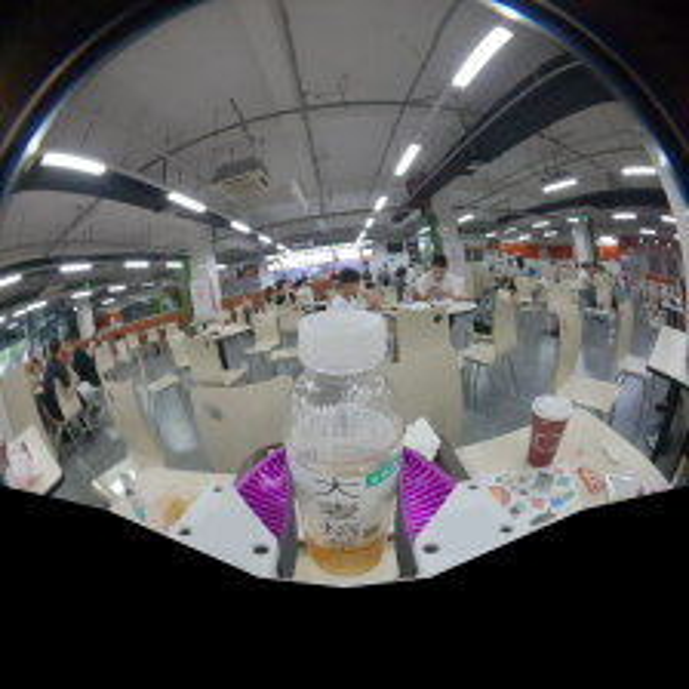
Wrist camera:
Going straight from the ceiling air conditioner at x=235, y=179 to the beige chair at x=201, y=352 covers 3.007 m.
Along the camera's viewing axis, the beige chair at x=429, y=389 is 0.777 m out.
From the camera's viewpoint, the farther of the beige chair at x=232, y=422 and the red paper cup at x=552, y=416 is the beige chair.
